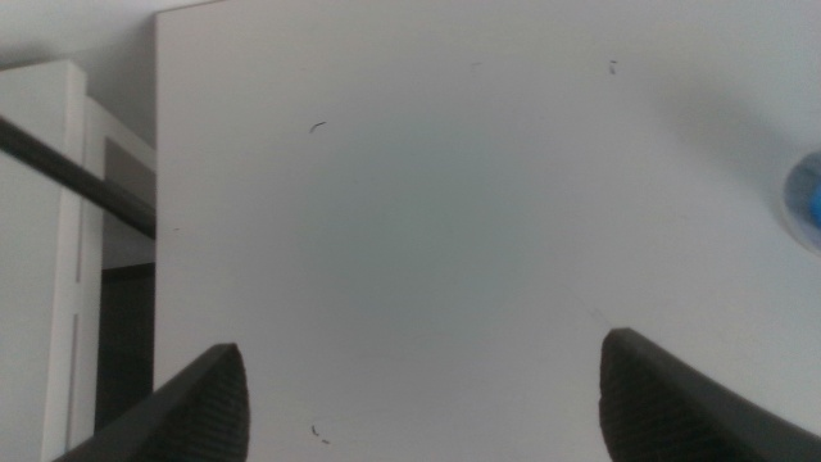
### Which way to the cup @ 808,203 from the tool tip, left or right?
Right, that's it.

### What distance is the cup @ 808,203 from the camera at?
It's roughly 41.6 centimeters from the lens.

